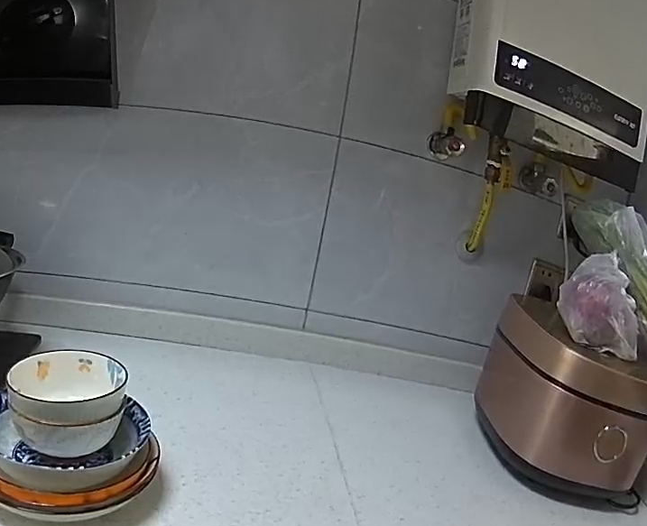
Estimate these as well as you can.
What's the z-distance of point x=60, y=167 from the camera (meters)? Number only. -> 0.865
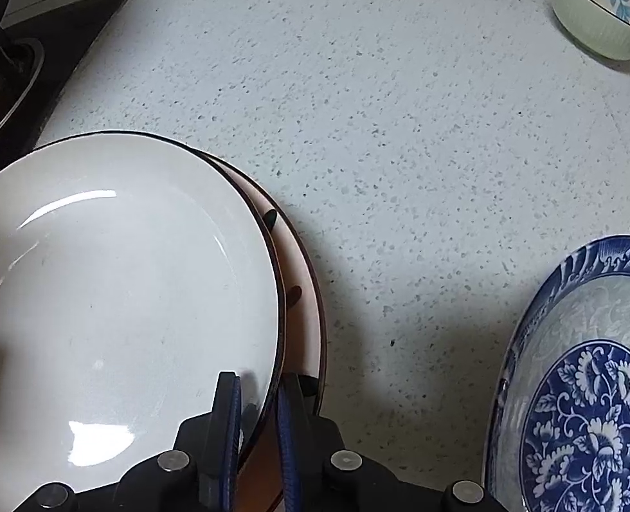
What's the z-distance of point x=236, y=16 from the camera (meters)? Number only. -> 0.261
